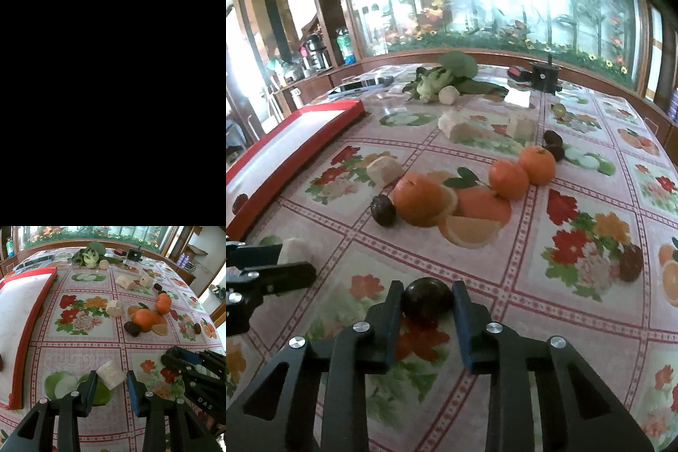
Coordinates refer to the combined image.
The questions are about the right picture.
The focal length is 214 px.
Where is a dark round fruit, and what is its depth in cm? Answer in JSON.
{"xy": [426, 298], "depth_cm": 10.8}
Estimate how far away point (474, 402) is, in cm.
8.7
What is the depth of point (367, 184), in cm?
19.9
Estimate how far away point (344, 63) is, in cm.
113.4
